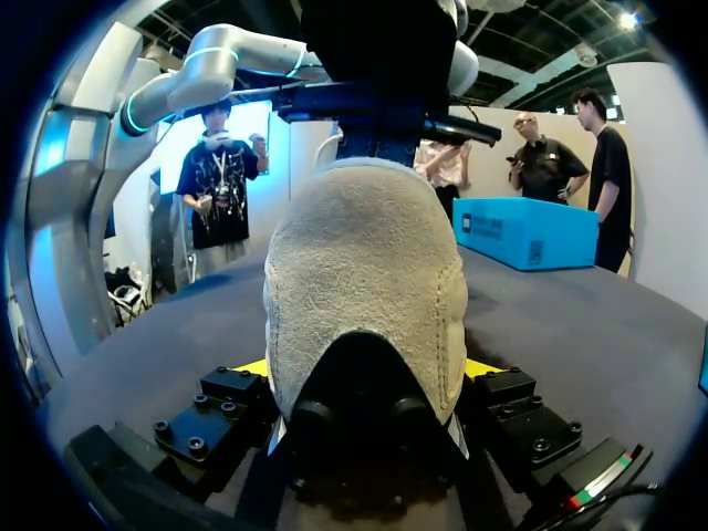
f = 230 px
**Estimate the distance between the camera and the spot at pixel (468,250).
(A) 578 millimetres
(B) 361 millimetres**
(A)

**Range to the spot at pixel (358,311)?
(A) 46 millimetres
(B) 91 millimetres
(C) 65 millimetres**
(C)

**Distance to the spot at pixel (345,104) exceeds distance to the spot at pixel (368,247) by how much?
(A) 39 millimetres
(B) 19 millimetres**
(A)

**Find the distance between the spot at pixel (358,311) and the spot at pixel (289,304).
(A) 6 millimetres
(B) 22 millimetres
(C) 3 millimetres
(D) 11 millimetres**
(B)

**The spot at pixel (322,281) or the spot at pixel (461,136): which one is nearer the camera?
(A) the spot at pixel (322,281)
(B) the spot at pixel (461,136)**
(A)

**Is the gap between the camera and the spot at pixel (289,304) smaller than 30 millimetres?
(A) Yes
(B) No**
(B)

